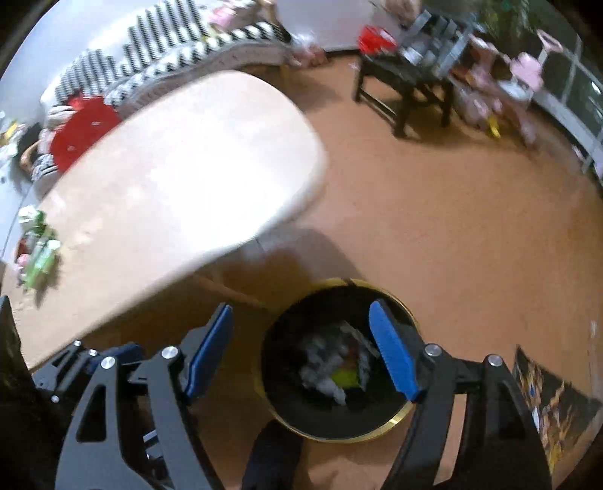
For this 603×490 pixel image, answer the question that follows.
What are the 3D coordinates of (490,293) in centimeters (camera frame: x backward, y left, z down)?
(-52.3, -57.3, 14.2)

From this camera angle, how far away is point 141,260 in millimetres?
178

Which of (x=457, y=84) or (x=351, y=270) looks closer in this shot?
(x=351, y=270)

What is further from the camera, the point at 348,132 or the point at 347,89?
the point at 347,89

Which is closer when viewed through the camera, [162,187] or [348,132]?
[162,187]

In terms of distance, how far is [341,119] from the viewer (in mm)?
980

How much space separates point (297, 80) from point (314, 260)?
4.475ft

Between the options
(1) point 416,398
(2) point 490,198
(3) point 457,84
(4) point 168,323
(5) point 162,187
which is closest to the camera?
(1) point 416,398

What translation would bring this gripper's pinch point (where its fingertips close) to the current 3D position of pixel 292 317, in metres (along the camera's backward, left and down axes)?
(-0.248, 0.018, 0.081)

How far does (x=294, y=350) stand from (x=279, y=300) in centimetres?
16.3

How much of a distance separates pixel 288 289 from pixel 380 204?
397 millimetres

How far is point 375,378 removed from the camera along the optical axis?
444 mm

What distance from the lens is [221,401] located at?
492 mm

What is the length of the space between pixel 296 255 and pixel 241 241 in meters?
0.492

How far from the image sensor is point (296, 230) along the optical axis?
0.706 metres

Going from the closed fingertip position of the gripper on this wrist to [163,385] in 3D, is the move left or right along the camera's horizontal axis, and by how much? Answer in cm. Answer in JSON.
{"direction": "left", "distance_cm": 4.6}

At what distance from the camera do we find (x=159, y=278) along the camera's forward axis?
0.166 metres

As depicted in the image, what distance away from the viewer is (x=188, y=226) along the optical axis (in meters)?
0.189

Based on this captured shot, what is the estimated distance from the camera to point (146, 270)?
0.173m

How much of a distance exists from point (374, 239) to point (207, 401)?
0.671m

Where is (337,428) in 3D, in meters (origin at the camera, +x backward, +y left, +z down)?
(-0.277, -0.054, 0.284)

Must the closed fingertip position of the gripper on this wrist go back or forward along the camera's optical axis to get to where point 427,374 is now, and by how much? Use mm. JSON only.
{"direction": "back", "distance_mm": 66}

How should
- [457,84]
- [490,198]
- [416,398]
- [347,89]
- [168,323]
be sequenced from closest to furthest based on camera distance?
[416,398], [168,323], [490,198], [457,84], [347,89]

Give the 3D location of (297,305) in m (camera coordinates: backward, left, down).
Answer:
(-0.357, 0.007, 0.091)

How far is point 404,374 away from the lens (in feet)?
0.227

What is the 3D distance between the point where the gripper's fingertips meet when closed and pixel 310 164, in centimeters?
13.7

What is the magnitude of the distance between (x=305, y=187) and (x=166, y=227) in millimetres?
136
